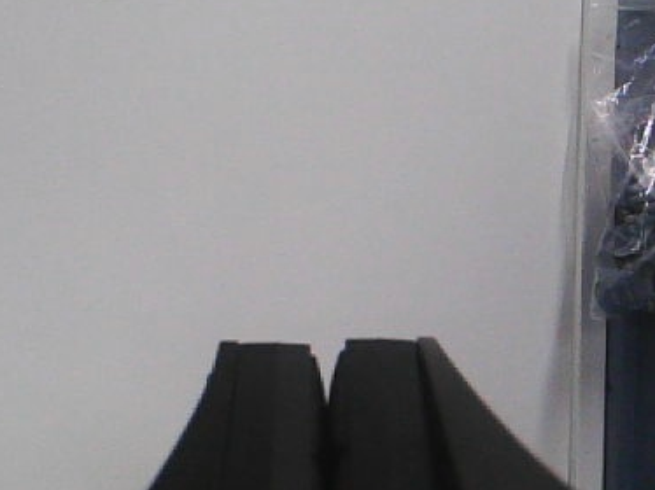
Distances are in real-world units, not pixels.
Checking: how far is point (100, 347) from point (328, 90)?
292 millimetres.
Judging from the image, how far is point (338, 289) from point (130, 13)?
292 millimetres.
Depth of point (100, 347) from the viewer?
748 millimetres.
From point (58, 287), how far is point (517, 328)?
395 millimetres.
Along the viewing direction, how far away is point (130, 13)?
705 millimetres.
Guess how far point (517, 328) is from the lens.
767 millimetres.
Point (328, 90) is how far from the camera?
724 millimetres.
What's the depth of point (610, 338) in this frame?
750 millimetres.
